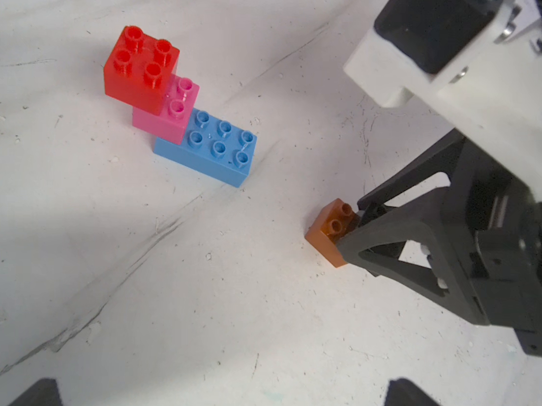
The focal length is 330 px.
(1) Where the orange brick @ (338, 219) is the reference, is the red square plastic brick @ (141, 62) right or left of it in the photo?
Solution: left
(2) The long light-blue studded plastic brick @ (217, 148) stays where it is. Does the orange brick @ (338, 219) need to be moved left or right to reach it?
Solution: left
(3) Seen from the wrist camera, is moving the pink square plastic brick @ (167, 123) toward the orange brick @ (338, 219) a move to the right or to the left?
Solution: right
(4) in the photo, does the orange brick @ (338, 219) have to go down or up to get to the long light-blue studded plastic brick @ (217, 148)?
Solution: up
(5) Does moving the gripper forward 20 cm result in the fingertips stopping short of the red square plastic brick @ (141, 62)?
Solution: no
